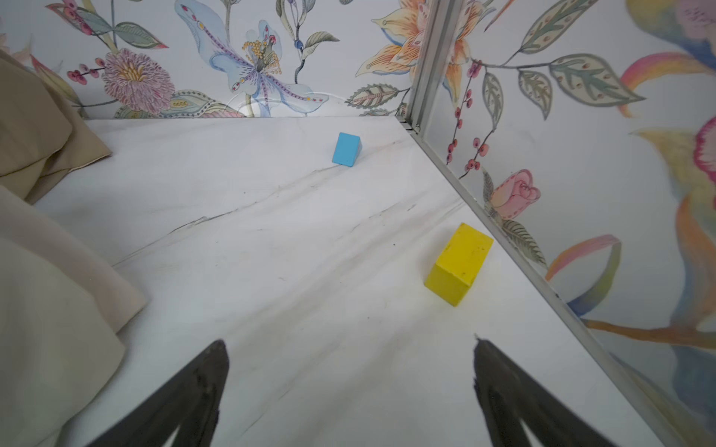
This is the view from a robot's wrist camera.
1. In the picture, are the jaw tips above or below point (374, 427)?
Above.
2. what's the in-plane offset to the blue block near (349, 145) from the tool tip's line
Left: 0.4 cm; up: 1.6 cm.
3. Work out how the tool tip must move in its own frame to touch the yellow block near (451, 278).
Right: 7.6 cm; down: 3.8 cm; forward: 8.8 cm.
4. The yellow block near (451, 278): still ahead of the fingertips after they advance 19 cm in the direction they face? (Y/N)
N.
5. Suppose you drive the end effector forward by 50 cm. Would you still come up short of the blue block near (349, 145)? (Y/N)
N.
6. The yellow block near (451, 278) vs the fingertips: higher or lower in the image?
Higher.
